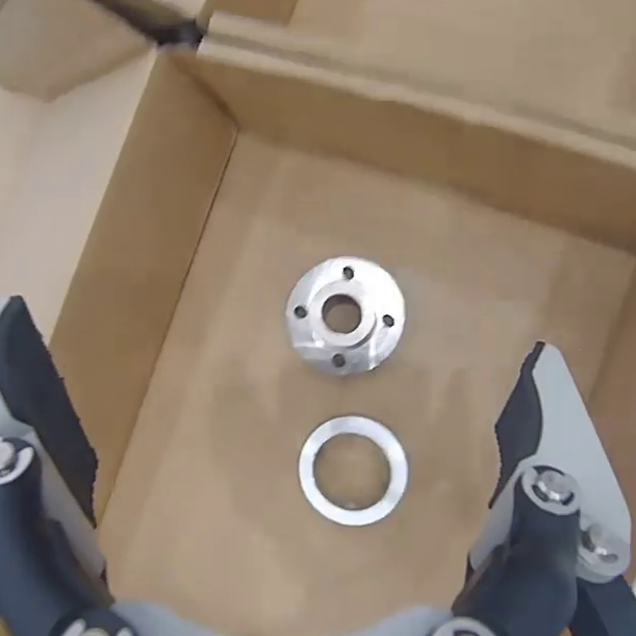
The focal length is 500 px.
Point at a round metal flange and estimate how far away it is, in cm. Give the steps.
Location: (350, 284)
Endpoints: (345, 256), (345, 375)
Span in the image = 375 - 256 = 119 px
Physical span ≈ 5.6 cm
Depth = focal length × physical span / span in the image = 500 × 5.6 / 119 = 23.5 cm
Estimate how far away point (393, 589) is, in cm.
22.9
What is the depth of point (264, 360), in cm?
25.0
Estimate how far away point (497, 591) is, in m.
0.068
